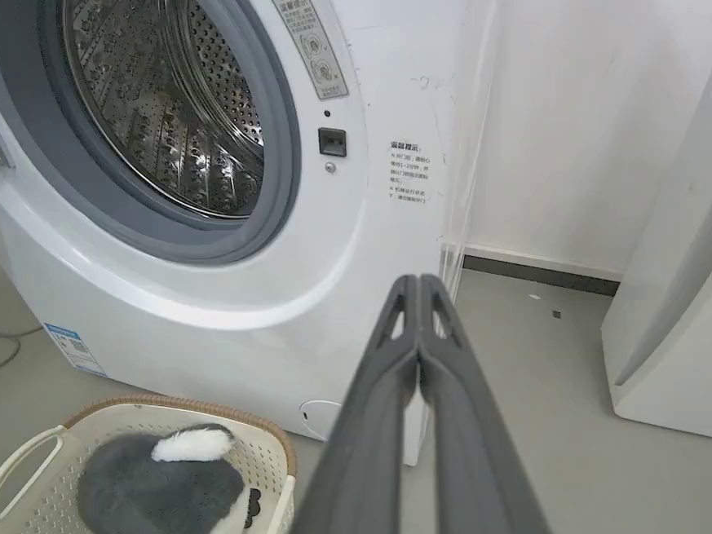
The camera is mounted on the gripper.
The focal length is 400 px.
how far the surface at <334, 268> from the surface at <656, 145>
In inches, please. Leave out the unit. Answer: 25.6
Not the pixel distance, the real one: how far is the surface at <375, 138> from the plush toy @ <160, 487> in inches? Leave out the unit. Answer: 18.1
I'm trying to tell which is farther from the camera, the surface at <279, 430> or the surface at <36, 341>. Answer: surface at <36, 341>
